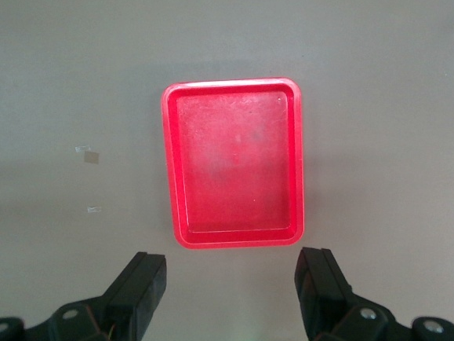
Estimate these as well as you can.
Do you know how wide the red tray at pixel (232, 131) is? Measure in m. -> 0.264
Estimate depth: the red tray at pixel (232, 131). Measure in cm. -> 60.6
